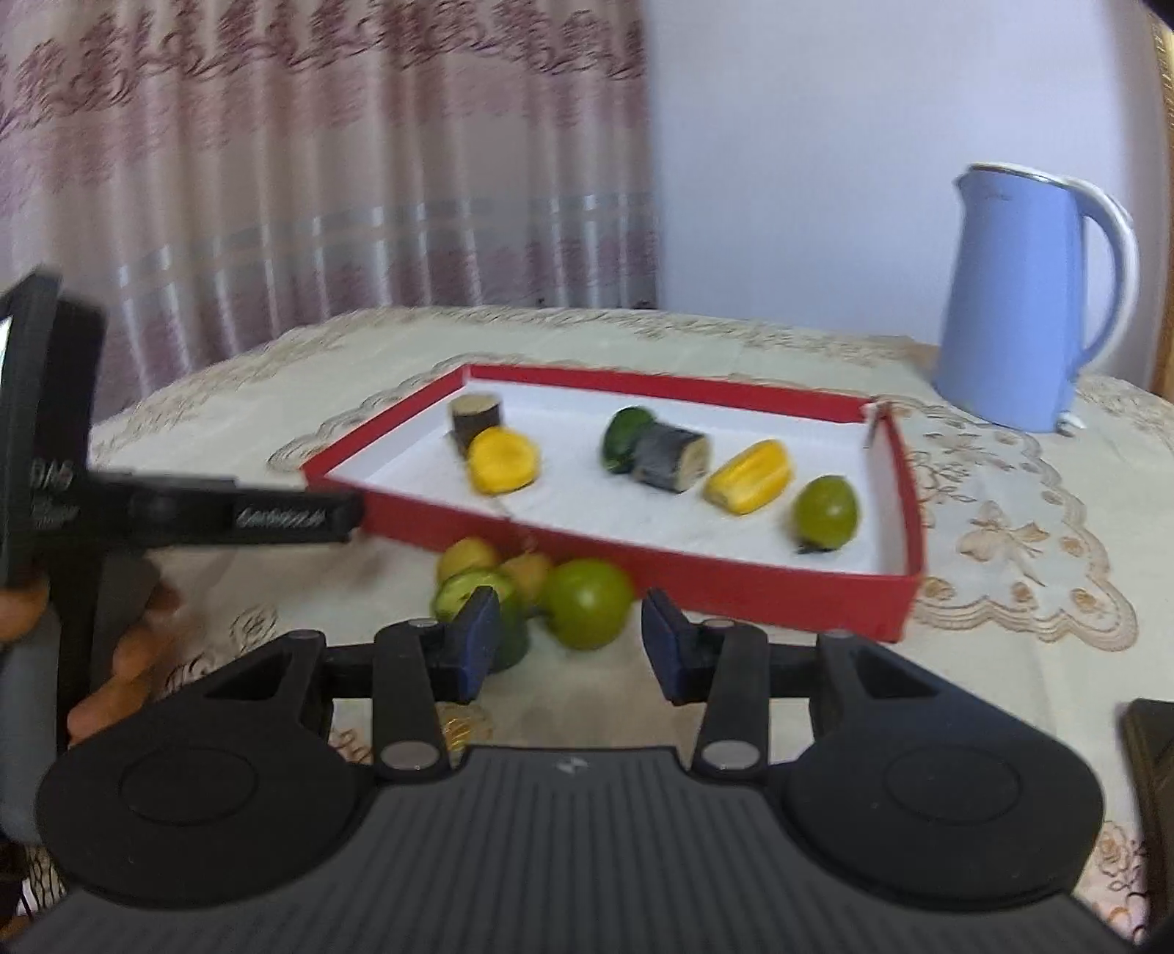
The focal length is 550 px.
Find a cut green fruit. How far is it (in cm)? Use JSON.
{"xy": [629, 422], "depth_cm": 32.5}
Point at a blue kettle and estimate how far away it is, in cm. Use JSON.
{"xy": [1012, 356], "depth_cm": 35.4}
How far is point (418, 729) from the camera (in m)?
0.062
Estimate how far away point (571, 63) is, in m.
1.094
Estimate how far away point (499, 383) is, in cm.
43.0
